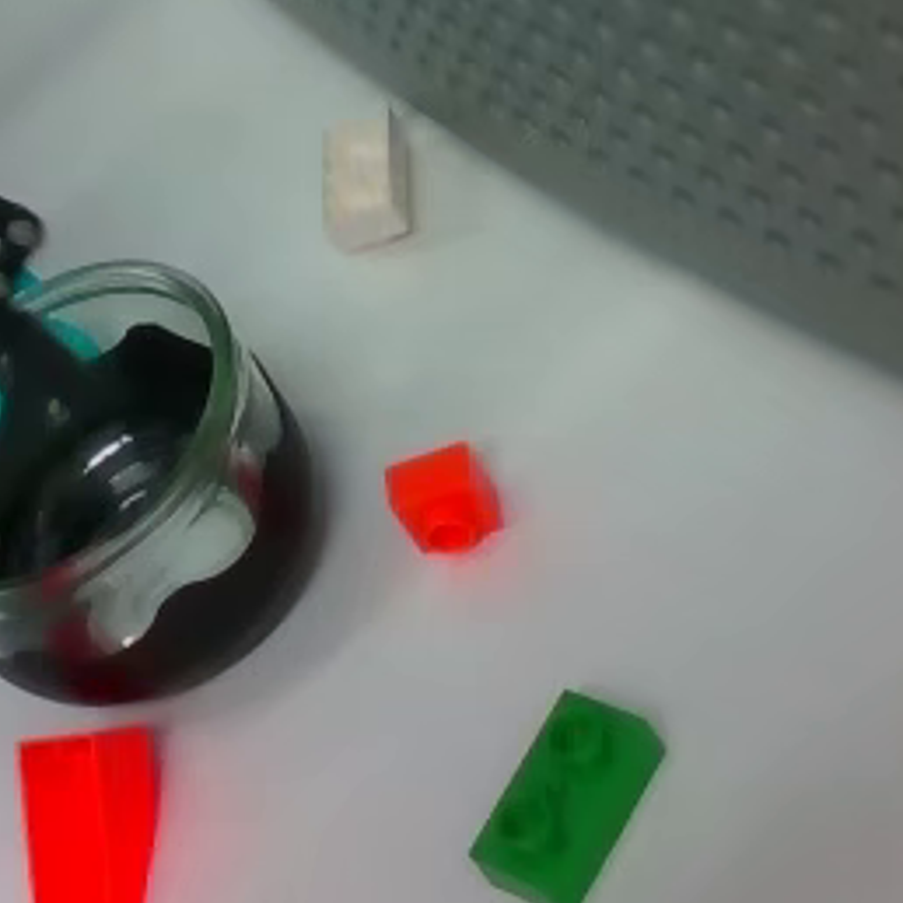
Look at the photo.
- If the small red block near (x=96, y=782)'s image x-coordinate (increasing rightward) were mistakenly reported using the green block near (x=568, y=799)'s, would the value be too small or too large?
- too large
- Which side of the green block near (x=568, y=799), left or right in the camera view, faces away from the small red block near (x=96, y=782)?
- right
